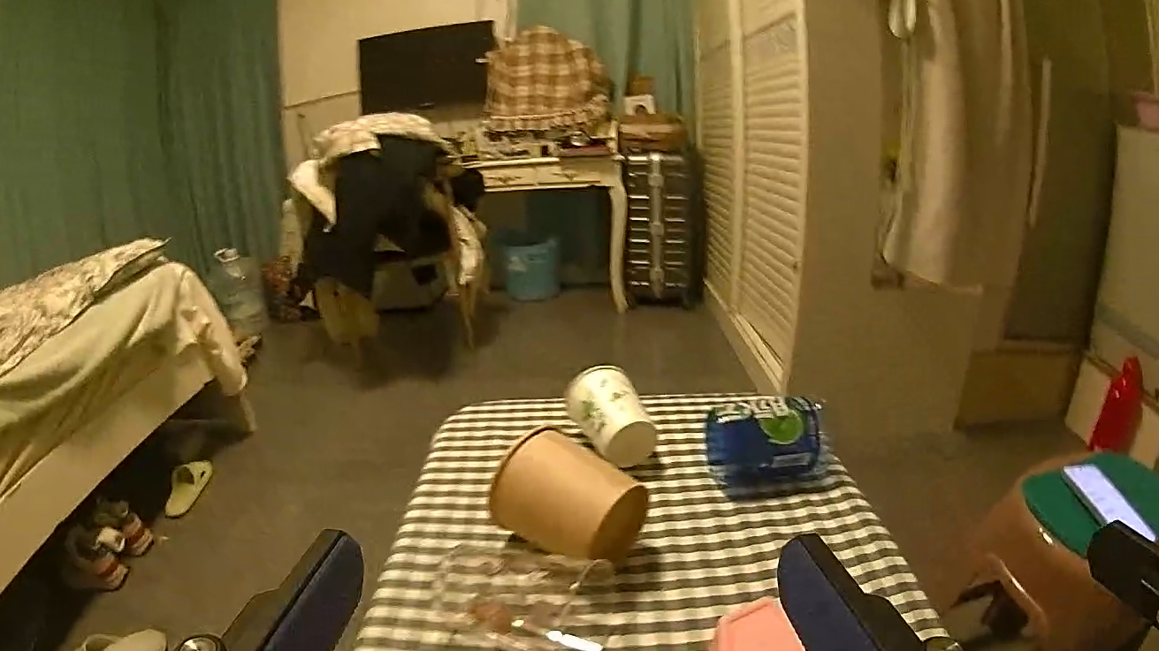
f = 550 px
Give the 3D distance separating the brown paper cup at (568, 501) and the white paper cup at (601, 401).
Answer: around 162 mm
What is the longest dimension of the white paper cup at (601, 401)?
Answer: around 103 mm
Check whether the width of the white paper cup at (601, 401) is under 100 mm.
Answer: yes
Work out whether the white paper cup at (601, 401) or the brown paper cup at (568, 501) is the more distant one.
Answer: the white paper cup
